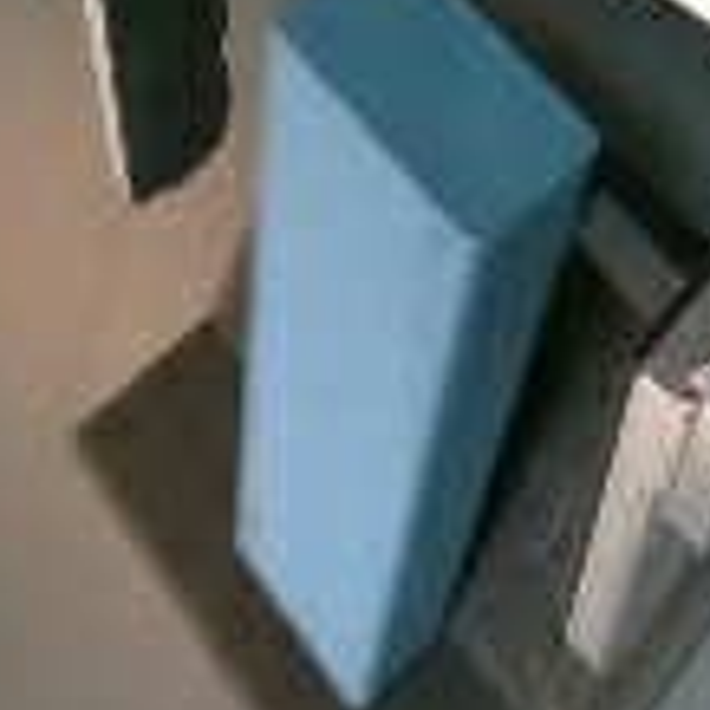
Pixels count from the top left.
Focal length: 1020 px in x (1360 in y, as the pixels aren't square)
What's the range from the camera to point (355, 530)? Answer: 17.5 centimetres
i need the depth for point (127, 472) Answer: 22.5 centimetres
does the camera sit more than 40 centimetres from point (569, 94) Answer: no
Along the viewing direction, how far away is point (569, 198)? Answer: 13.8 centimetres
